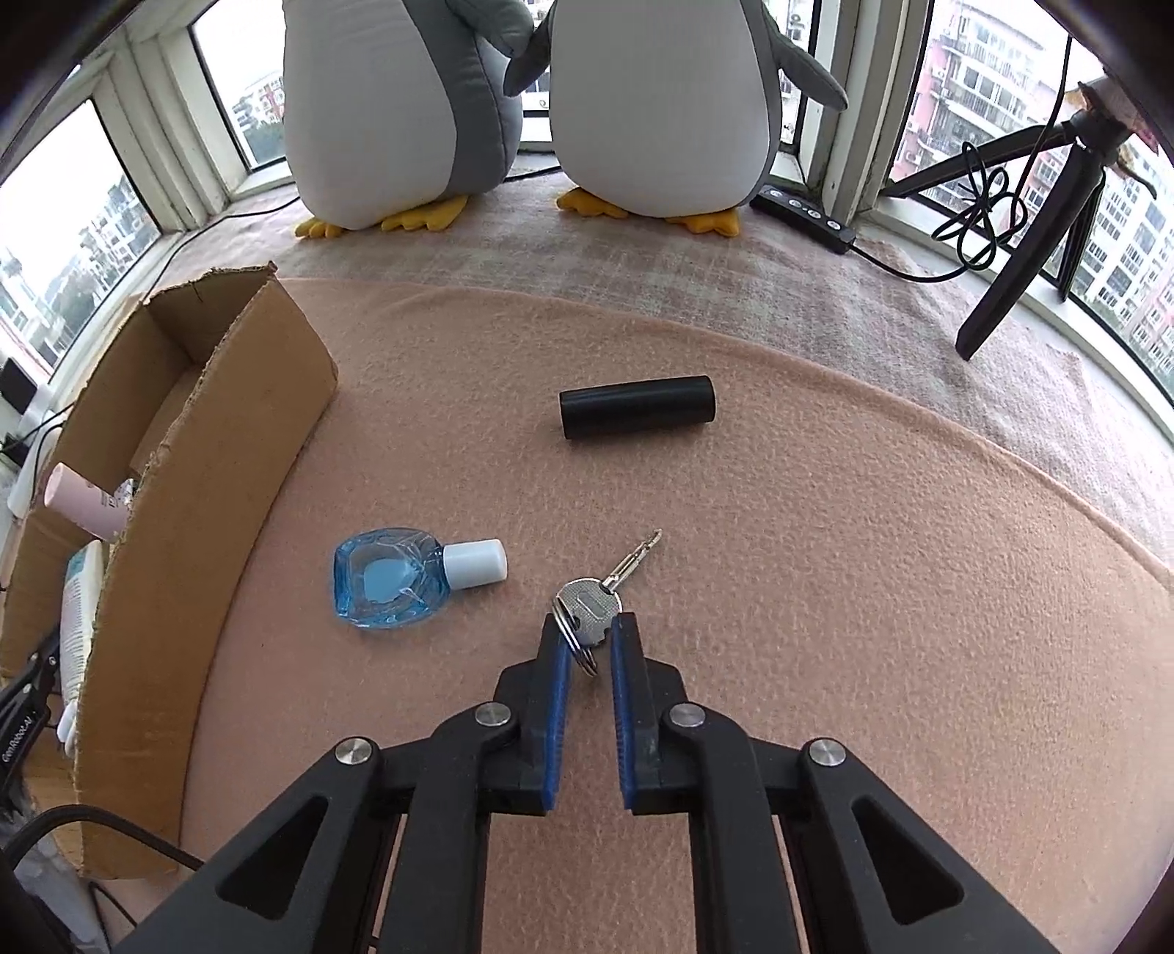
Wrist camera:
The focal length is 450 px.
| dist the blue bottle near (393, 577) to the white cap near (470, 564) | 1.0 in |
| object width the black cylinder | 0.6 in |
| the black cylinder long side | 2.0 in |
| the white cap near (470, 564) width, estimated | 0.7 in |
